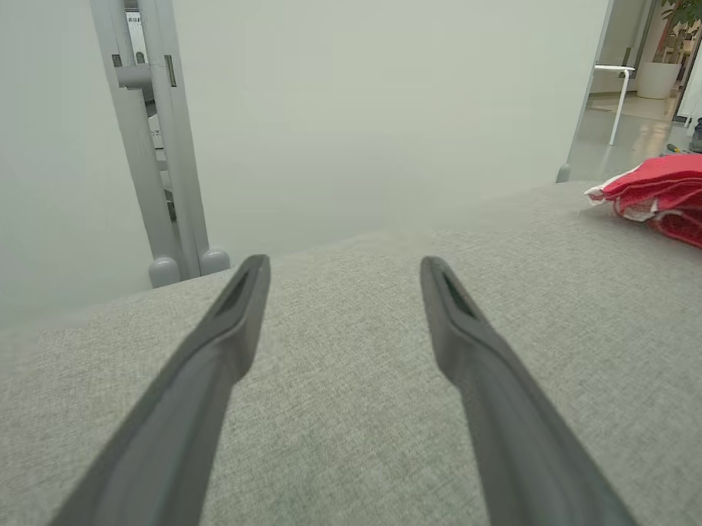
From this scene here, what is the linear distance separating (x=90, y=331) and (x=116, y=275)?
0.34 metres

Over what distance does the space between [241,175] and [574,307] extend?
0.44 meters

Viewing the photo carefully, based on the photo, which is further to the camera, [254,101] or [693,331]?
[254,101]

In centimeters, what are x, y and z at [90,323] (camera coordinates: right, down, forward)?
(-15.2, 3.6, 21.1)

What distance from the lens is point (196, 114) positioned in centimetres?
45.6

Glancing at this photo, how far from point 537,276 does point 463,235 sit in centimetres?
7.7

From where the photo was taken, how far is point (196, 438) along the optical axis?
6.3cm

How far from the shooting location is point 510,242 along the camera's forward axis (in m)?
0.31

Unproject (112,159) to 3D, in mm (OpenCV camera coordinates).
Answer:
(-290, -127, 434)

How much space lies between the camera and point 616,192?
344 mm

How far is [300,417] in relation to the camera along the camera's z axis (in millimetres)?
152

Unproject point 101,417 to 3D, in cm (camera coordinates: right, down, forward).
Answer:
(-10.2, 6.4, 14.9)

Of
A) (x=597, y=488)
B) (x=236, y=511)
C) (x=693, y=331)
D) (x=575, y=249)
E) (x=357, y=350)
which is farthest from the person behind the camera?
(x=575, y=249)

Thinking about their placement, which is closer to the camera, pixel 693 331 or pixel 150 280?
pixel 693 331

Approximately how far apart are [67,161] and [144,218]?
109 millimetres

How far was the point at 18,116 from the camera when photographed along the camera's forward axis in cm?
36.7

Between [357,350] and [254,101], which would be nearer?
[357,350]

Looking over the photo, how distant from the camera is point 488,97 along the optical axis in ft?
2.37

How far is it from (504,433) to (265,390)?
0.12 meters

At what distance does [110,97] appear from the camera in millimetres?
407

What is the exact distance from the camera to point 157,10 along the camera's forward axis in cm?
38.9

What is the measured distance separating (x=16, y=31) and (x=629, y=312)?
0.57m

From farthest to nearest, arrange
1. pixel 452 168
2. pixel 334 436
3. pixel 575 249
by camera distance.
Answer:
pixel 452 168 > pixel 575 249 > pixel 334 436
